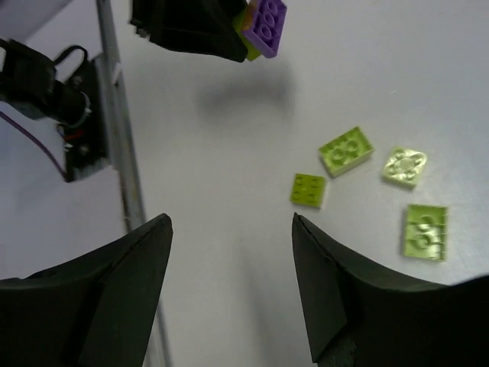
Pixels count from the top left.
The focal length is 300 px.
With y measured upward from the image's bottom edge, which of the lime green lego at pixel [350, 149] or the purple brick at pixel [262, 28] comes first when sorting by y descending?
the purple brick
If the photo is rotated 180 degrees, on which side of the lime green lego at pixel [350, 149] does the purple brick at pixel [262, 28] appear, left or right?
right
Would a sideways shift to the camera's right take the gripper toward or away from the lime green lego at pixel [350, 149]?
toward
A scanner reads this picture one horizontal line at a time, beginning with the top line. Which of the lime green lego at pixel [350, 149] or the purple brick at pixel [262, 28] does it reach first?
the purple brick
